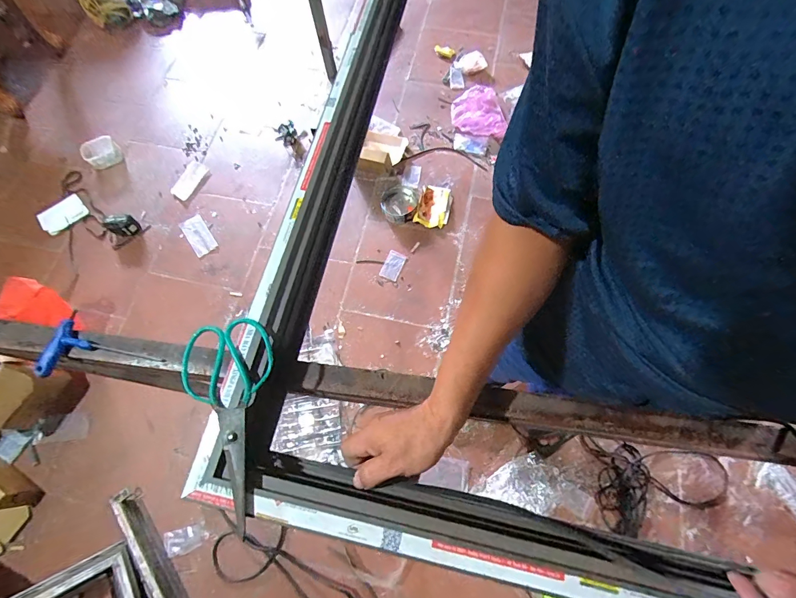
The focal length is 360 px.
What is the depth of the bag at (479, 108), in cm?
171.3
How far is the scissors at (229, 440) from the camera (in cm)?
38.3
